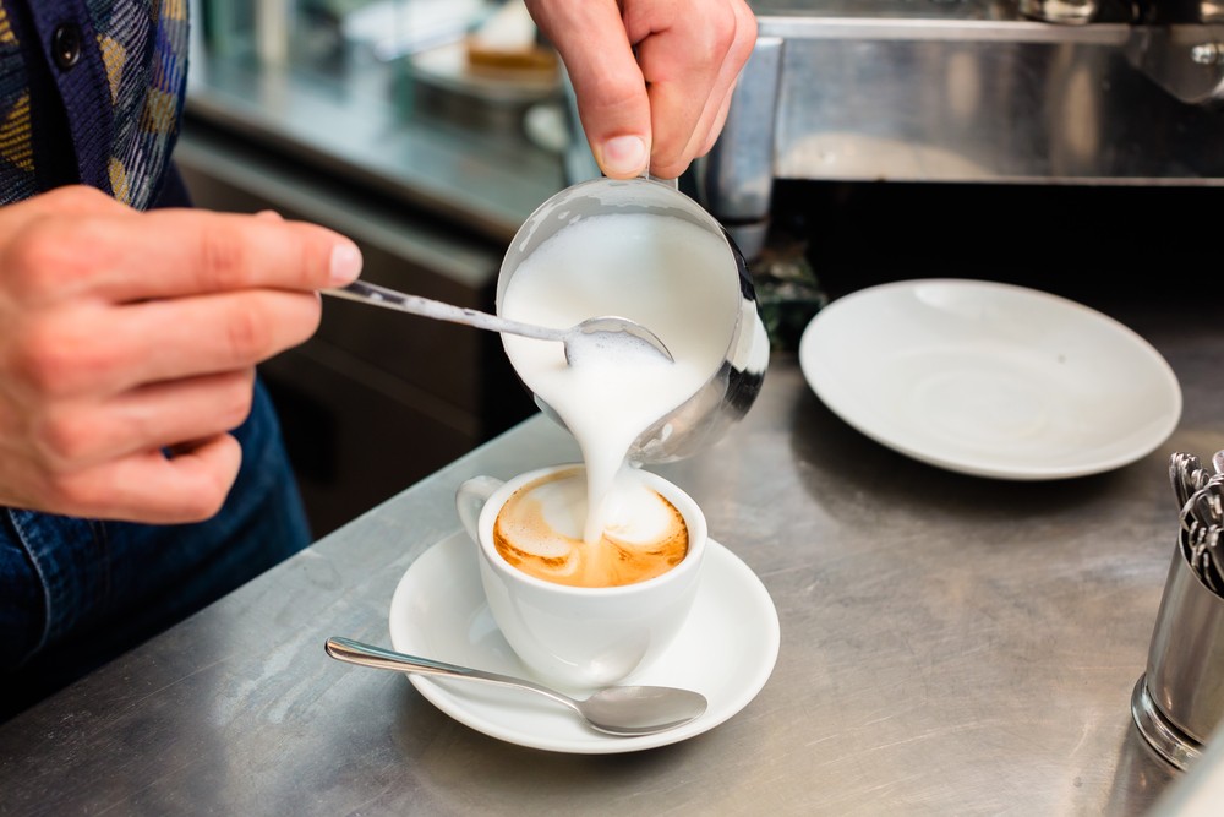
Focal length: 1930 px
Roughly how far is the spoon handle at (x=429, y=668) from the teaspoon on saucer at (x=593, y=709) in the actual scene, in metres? 0.061
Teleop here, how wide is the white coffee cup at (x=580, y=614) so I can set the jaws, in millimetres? 89
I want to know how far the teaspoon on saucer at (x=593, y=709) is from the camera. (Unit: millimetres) 703
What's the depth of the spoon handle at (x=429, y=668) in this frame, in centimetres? 69.7
